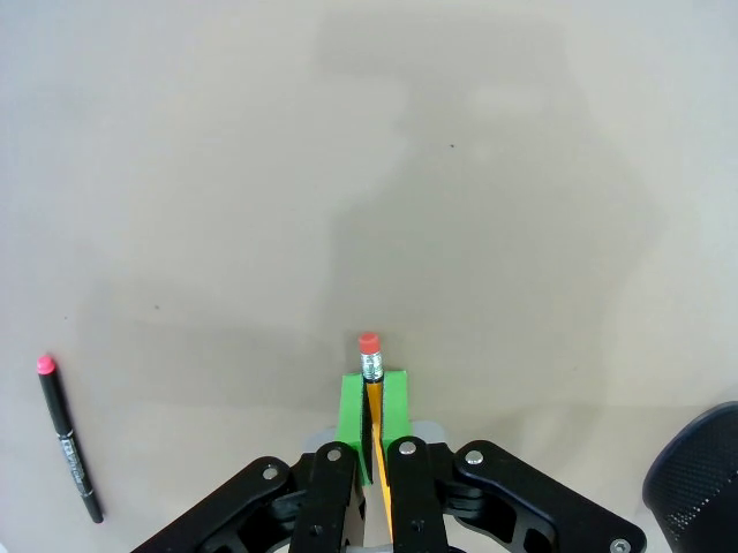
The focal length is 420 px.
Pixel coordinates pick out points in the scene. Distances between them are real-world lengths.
**Question:** Can you measure the spot at pixel x=717, y=136 to the spot at pixel x=669, y=51? Reply in plain English.
**Answer:** Taking depth into account, the spot at pixel x=717, y=136 and the spot at pixel x=669, y=51 are 1.5 inches apart.

**Question:** Which of the spot at pixel x=660, y=303 and the spot at pixel x=46, y=497 is at the front, depth-wise? Reply in plain English.
**Answer:** In the depth comparison of the spot at pixel x=660, y=303 and the spot at pixel x=46, y=497, the closer one is the spot at pixel x=660, y=303.

**Question:** What depth would a depth sensor at the camera report for the spot at pixel x=236, y=186? Reply in plain English.
**Answer:** Seen from the camera, the spot at pixel x=236, y=186 lies at a depth of 5.3 inches.

**Question:** Next, the distance between the spot at pixel x=46, y=497 and the spot at pixel x=236, y=186. Reply in plain English.
**Answer:** Measured point to point, the spot at pixel x=46, y=497 and the spot at pixel x=236, y=186 are 11.8 inches apart.

